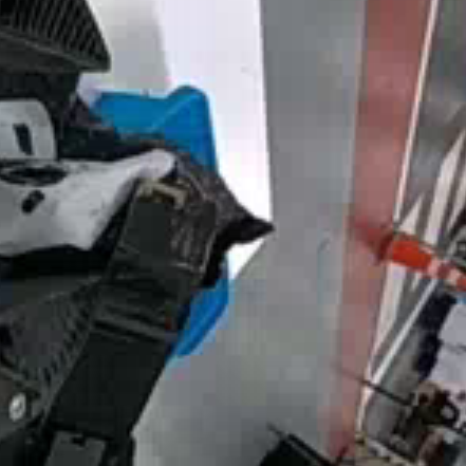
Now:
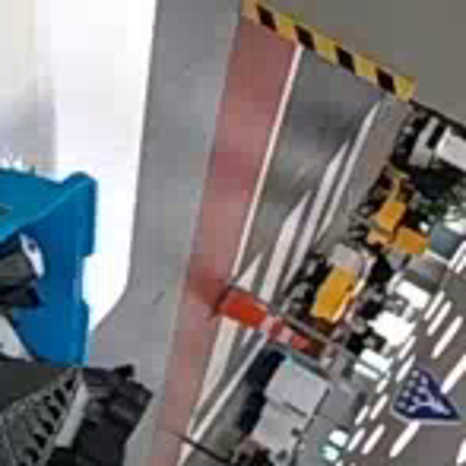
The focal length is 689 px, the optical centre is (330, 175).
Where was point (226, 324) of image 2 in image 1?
[393, 270]
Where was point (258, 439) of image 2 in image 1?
[436, 381]
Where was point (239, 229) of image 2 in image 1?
[396, 174]
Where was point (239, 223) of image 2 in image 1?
[395, 168]
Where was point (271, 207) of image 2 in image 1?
[426, 149]
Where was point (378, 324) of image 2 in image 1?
out of view
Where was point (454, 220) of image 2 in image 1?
out of view
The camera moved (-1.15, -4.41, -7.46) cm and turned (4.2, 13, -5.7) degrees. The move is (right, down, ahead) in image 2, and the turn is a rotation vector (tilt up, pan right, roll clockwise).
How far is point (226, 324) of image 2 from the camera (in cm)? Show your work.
In image 1: (393, 270)
Lens distortion: small
Corrected for the turn = (393, 270) rotated by (-4.2, -13, 5.7) degrees = (223, 321)
Parallax in x = 223 − 226 = -3 px, too small to triangulate
Estimated depth ≈ 587.1 cm
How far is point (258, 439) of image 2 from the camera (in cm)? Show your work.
In image 1: (436, 381)
Lens distortion: small
Corrected for the turn = (436, 381) rotated by (-4.2, -13, 5.7) degrees = (256, 438)
Parallax in x = 256 − 258 = -2 px, too small to triangulate
Estimated depth ≈ 792.7 cm
